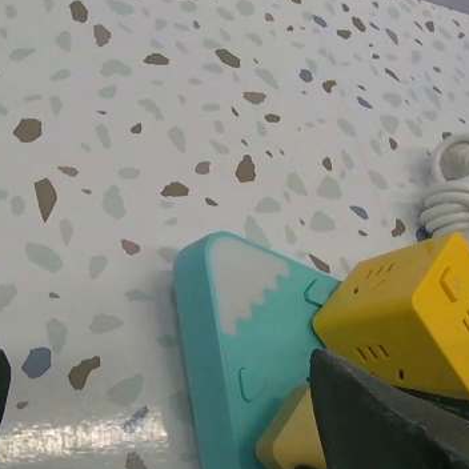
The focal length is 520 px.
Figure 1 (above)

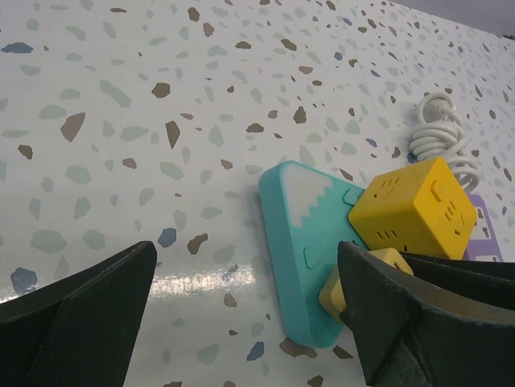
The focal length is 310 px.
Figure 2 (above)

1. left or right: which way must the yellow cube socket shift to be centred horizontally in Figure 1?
left
